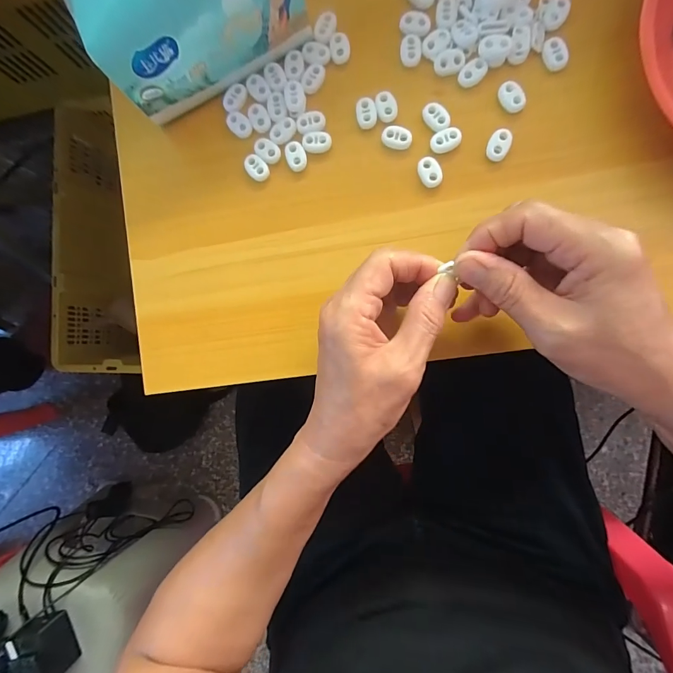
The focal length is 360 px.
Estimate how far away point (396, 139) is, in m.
0.268
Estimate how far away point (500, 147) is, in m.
0.260
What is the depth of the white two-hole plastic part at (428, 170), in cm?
26.8
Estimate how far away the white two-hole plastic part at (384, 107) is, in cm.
27.1
